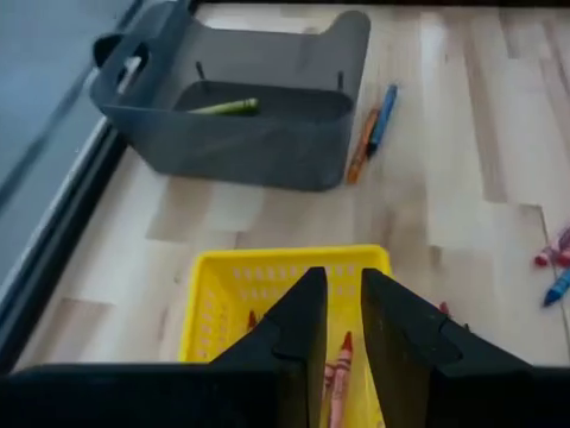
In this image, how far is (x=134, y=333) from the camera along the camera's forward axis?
0.883 feet

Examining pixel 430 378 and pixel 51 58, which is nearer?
pixel 430 378

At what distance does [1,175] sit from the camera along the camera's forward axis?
5.119ft

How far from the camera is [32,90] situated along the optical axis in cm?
183.5

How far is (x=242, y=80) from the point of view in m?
0.40

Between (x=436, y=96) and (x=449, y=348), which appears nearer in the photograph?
(x=449, y=348)

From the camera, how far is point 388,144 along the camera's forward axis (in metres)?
0.34

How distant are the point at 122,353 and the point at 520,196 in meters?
0.32

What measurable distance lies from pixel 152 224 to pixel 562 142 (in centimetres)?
35.4

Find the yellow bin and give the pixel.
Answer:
(271, 296)

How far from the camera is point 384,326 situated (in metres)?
0.08

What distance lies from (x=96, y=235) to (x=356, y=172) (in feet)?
0.71

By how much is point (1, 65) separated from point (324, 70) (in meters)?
2.22

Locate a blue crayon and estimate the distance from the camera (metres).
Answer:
(384, 117), 0.344 metres

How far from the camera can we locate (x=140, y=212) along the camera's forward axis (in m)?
0.33

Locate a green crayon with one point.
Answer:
(223, 107)

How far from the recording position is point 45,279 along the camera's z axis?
0.944ft

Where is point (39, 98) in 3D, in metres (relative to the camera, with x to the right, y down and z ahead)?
(-1.105, -0.523, 1.803)

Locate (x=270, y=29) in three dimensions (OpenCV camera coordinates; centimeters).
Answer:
(-1.7, -21.3, 44.7)

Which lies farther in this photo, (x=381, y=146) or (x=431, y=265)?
(x=381, y=146)
